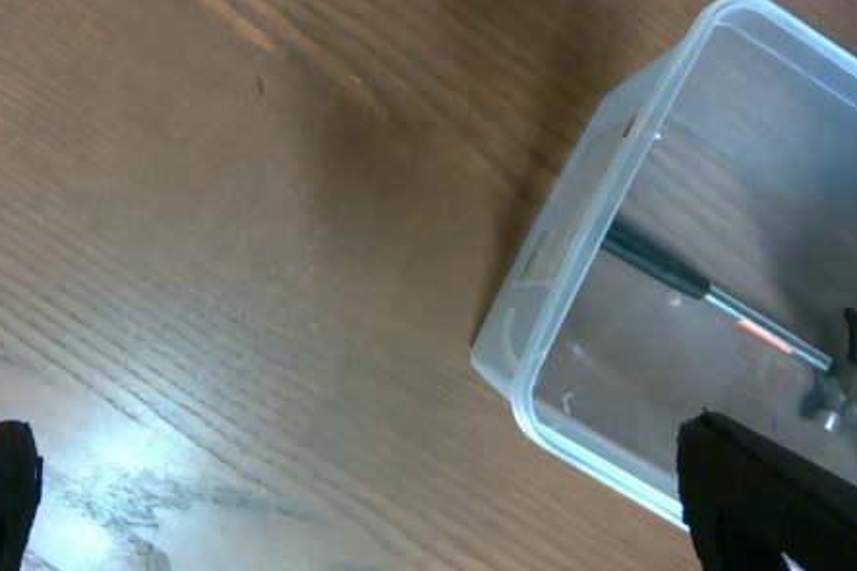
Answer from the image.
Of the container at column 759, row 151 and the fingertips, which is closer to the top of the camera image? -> the container at column 759, row 151
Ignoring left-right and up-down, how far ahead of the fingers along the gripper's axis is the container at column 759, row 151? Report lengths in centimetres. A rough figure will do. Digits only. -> 25
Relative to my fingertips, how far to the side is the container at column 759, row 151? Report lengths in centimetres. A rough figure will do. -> right by 21
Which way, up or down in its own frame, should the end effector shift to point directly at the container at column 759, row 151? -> down
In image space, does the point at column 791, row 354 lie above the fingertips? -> yes
